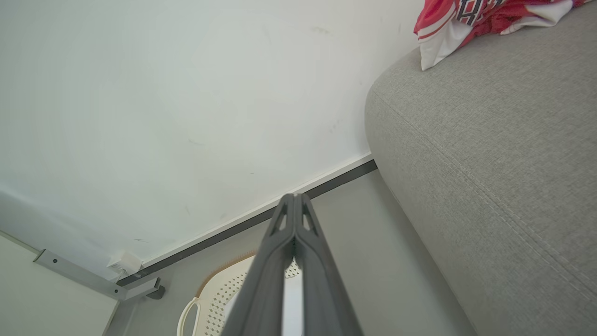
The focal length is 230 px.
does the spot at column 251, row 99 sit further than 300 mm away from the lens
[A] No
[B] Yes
B
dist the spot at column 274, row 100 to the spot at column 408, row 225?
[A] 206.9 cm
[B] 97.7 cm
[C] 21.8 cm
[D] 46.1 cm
D
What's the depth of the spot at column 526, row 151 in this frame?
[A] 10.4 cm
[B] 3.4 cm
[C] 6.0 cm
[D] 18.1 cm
D
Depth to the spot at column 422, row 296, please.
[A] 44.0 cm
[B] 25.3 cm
A
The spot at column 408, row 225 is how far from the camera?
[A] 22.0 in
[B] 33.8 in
A
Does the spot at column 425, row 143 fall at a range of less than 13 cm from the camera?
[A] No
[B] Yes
A
